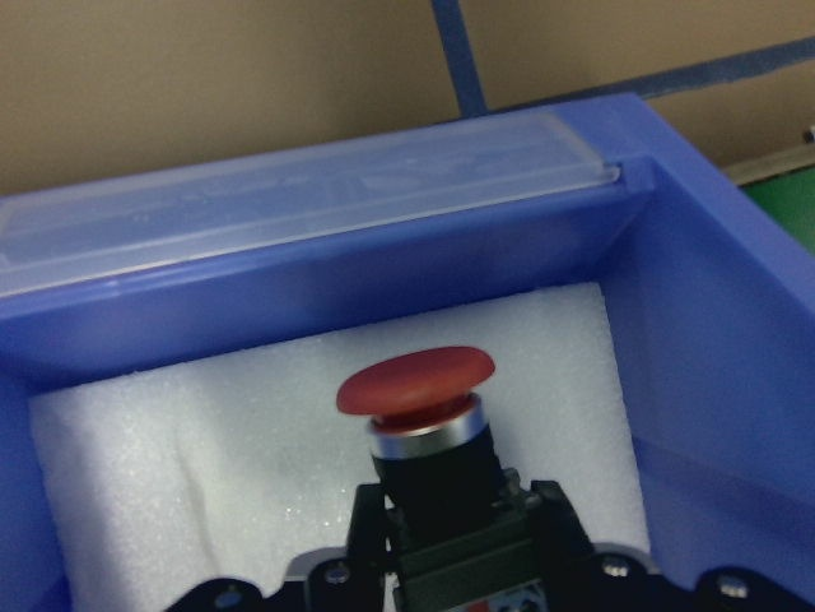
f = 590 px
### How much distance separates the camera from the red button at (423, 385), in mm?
Roughly 137 millimeters

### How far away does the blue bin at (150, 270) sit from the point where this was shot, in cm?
Roughly 13.1 centimeters

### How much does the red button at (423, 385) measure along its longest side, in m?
Roughly 0.037 meters

